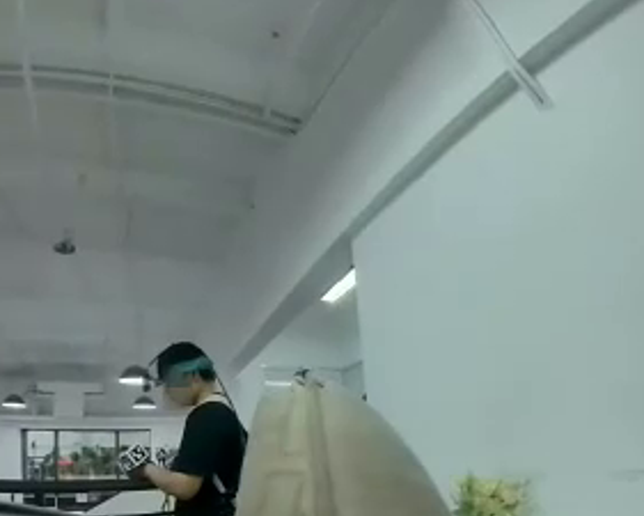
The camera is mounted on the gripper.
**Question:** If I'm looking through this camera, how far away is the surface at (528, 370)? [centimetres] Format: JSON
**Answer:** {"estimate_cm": 70.3}

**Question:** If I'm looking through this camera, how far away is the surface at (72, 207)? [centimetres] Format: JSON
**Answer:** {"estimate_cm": 320.2}

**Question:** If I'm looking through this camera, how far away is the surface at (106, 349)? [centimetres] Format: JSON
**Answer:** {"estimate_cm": 589.6}

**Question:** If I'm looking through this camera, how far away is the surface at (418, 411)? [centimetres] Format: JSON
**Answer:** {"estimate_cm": 100.9}

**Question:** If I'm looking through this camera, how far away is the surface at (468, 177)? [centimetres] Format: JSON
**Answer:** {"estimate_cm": 105.7}

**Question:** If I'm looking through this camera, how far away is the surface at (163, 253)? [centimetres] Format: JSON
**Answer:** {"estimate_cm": 412.2}

